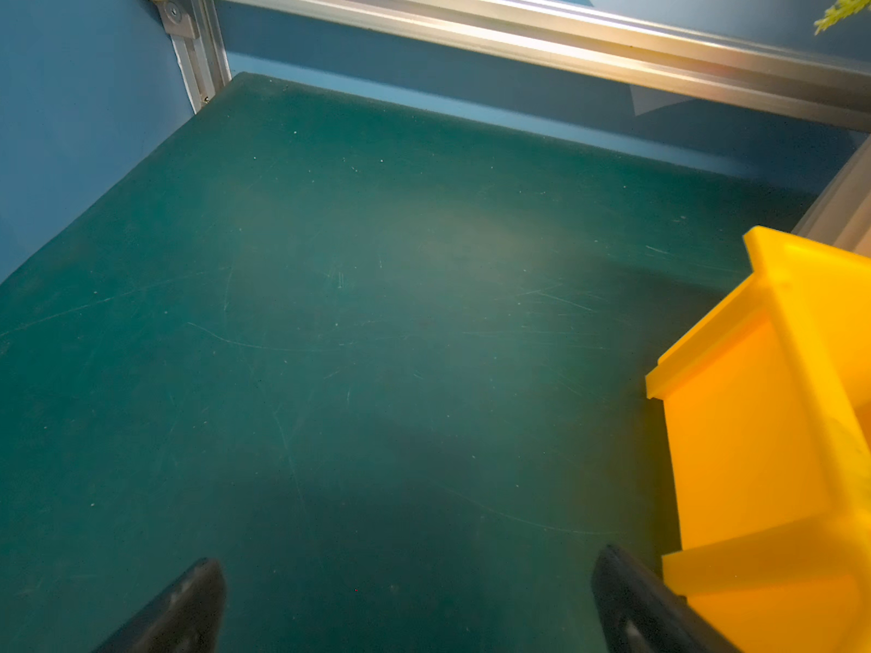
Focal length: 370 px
How far sideways must you move the gripper to be aligned with the yellow bin at pixel column 792, row 424? Give it in inches. Round it.
right 5 inches
Do the fingers need to come up or go down in the wrist cam's view to aim at the yellow bin at pixel column 792, row 424?
up
